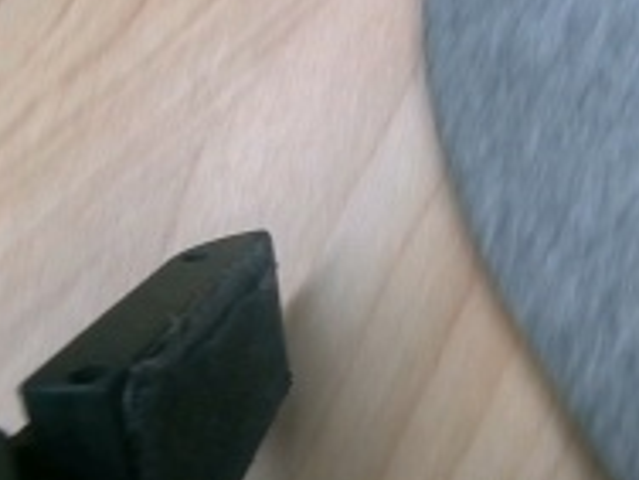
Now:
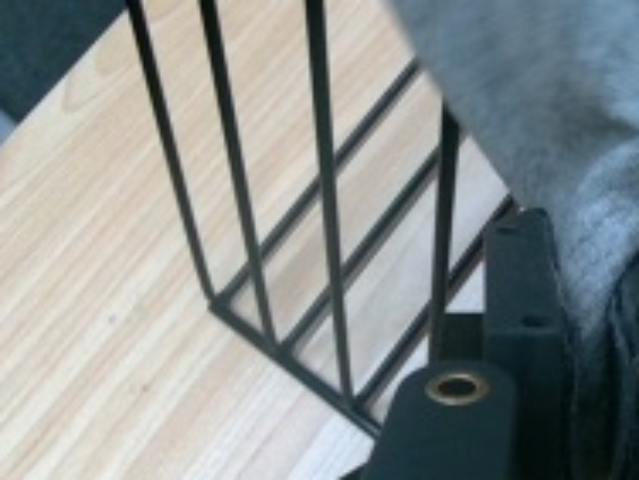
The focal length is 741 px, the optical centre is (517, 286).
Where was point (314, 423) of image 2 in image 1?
out of view
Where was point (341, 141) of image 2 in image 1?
out of view
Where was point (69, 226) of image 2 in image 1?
out of view
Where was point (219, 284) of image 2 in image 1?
out of view
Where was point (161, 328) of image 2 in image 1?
out of view
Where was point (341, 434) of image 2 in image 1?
out of view
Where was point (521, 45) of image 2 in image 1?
out of view
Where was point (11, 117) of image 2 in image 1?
out of view
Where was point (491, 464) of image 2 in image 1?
on the gripper
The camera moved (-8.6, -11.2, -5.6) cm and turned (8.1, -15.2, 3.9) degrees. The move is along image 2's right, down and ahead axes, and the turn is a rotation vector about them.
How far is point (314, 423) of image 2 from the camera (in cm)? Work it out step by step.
Match in image 1: out of view, so can't triangulate
Depth ≈ 22.7 cm
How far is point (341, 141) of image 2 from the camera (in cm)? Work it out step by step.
Match in image 1: out of view, so can't triangulate
Depth ≈ 26.4 cm
